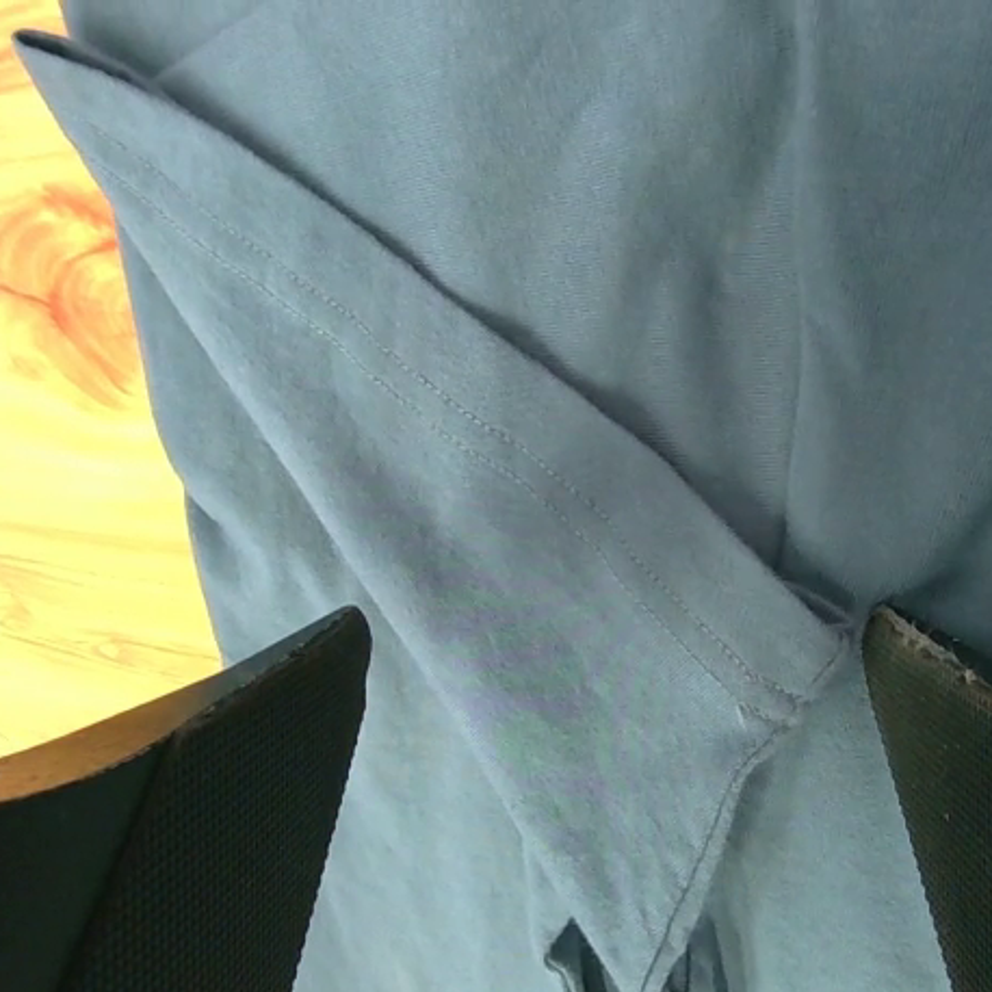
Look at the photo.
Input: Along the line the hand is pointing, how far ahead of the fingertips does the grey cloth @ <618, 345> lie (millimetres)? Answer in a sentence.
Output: Along the tool axis, the grey cloth @ <618, 345> sits beyond the tool tip by 37 mm.
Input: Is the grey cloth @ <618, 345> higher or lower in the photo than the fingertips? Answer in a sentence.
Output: The grey cloth @ <618, 345> is higher in the photo.
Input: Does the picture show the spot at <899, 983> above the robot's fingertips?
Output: No.
